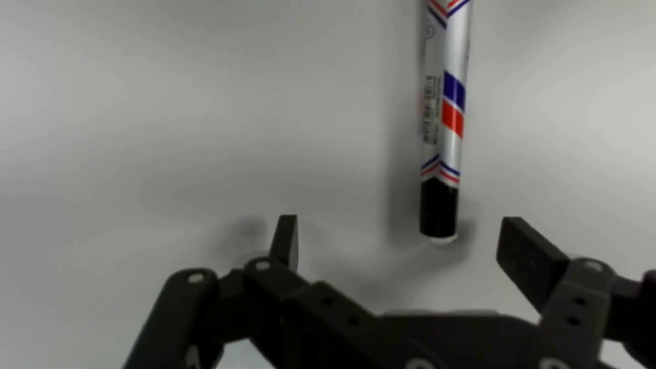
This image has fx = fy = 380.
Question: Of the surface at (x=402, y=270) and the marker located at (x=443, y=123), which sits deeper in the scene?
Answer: the surface at (x=402, y=270)

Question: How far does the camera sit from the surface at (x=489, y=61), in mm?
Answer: 145 millimetres

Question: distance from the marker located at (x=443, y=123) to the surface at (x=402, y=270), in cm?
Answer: 7.5 centimetres

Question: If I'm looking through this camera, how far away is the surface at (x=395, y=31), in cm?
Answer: 14.2 centimetres

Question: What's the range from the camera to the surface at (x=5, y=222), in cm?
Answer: 17.7 centimetres

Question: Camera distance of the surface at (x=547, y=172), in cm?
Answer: 16.0 centimetres

